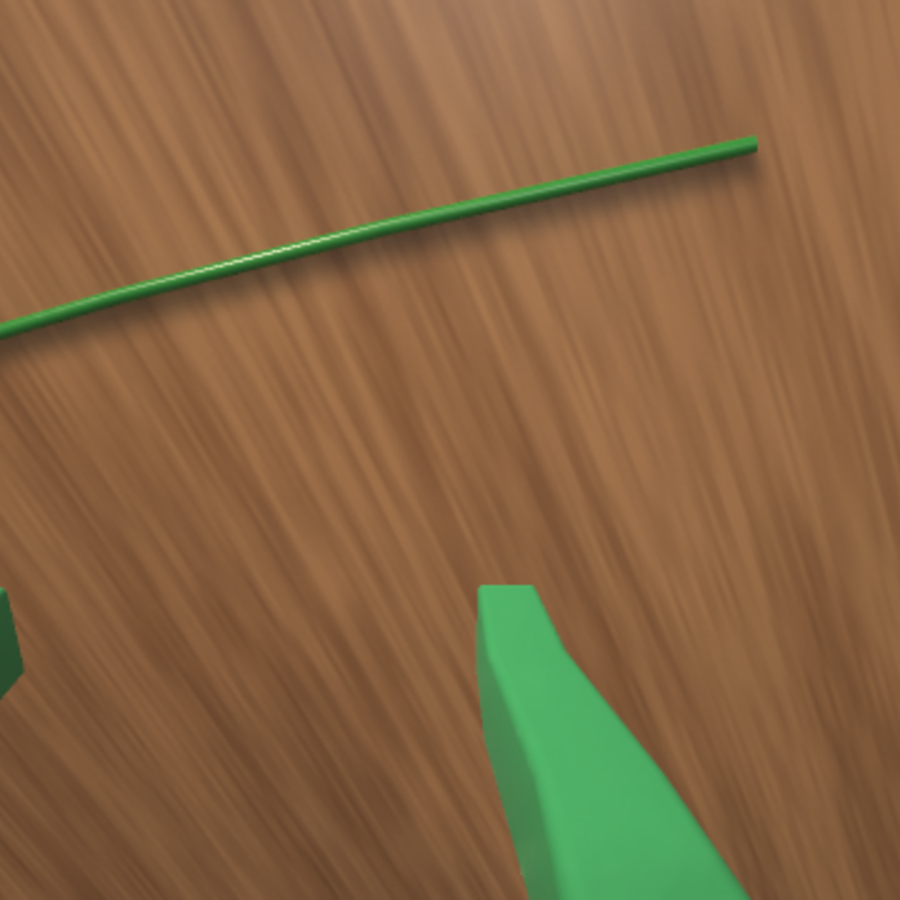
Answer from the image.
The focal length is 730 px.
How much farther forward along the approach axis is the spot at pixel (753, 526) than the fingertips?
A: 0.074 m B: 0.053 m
A
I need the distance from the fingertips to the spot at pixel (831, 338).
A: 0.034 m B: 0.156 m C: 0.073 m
B
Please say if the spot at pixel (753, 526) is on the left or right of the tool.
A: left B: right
B
